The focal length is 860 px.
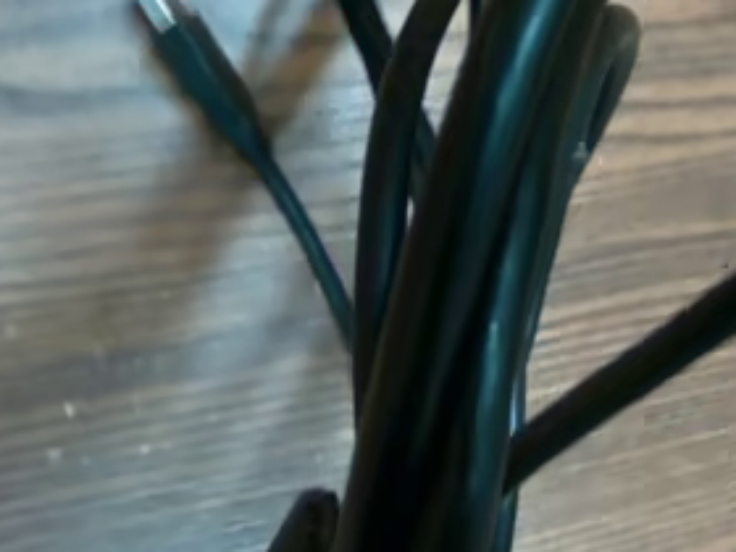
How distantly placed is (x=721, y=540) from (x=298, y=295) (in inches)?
5.73

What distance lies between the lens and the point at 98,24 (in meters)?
0.20

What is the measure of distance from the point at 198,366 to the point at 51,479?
4.2 centimetres

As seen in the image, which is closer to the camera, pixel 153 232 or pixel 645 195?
pixel 153 232

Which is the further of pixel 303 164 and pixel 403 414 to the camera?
pixel 303 164

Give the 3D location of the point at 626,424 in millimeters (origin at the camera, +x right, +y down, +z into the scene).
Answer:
(73, 42, 240)

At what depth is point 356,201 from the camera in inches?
8.51

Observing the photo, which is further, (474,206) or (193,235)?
(193,235)

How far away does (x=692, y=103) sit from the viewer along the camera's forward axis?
0.782 feet

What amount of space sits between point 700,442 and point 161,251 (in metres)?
0.16

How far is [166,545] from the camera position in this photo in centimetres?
21.0

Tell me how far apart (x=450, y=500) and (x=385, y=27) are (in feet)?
0.53

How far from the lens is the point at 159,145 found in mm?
203

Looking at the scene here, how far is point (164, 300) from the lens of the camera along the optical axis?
0.676 ft

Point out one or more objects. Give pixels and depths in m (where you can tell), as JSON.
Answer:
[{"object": "USB plug", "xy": [161, 6], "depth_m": 0.201}, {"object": "cables", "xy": [500, 214]}]

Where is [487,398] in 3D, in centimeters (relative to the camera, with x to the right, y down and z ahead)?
(0.9, 0.9, 6.7)

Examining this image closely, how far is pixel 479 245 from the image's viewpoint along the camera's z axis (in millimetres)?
65

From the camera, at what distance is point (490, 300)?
0.216ft
